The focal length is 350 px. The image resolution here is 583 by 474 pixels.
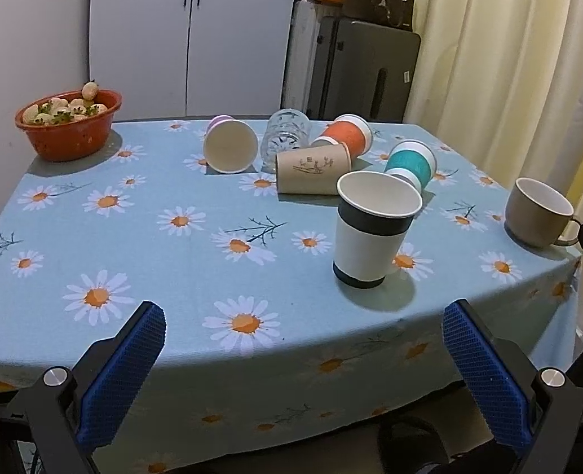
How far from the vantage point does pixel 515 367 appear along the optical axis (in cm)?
7.1

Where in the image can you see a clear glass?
(287, 132)

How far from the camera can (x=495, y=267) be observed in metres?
0.365

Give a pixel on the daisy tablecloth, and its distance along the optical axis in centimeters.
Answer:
(192, 259), 32.7 centimeters

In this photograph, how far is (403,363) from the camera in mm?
351

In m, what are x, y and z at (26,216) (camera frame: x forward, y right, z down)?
(0.333, -0.322, -0.017)

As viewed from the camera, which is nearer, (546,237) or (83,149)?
(546,237)

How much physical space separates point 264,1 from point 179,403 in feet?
5.604

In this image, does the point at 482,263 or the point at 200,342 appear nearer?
the point at 200,342

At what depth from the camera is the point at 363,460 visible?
542 millimetres

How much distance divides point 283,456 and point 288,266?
0.423m

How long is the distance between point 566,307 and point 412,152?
1.171 feet

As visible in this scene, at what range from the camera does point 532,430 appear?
0.180ft

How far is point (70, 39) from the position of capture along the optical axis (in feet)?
3.524

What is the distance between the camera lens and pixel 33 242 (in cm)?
30.3

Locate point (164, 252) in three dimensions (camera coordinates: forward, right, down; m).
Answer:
(0.330, -0.125, 0.017)

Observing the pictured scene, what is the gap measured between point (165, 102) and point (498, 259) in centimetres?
166.1

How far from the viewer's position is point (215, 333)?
26.3 centimetres

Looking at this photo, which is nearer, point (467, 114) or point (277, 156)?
point (277, 156)

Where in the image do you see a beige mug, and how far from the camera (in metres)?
[538,211], 0.372 metres
